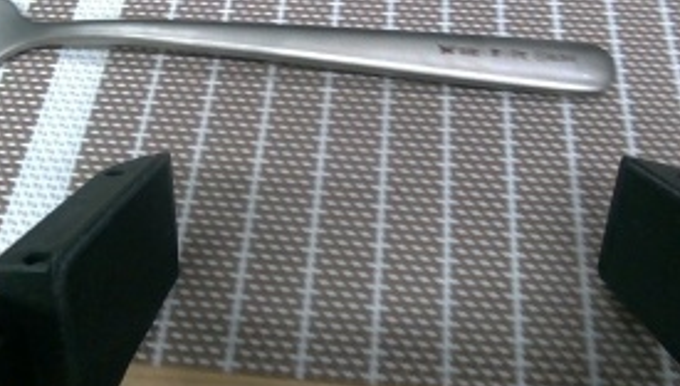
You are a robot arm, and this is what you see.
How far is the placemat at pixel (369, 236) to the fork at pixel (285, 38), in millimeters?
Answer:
The vector from the placemat at pixel (369, 236) to the fork at pixel (285, 38) has a length of 47mm.
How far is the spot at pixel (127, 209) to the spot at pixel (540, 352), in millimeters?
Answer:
The vector from the spot at pixel (127, 209) to the spot at pixel (540, 352) has a length of 73mm.
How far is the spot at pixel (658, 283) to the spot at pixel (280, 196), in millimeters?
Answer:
The vector from the spot at pixel (658, 283) to the spot at pixel (280, 196) has a length of 66mm.
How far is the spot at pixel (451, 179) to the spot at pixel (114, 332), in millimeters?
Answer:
The vector from the spot at pixel (451, 179) to the spot at pixel (114, 332) has a length of 68mm.
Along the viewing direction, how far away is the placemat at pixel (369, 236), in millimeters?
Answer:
The camera is separated from the placemat at pixel (369, 236) by 104mm.
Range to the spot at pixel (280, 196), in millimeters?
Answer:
The distance between the lens and the spot at pixel (280, 196) is 107mm.
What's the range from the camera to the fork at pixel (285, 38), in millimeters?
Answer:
In camera coordinates, the fork at pixel (285, 38) has a depth of 115mm.
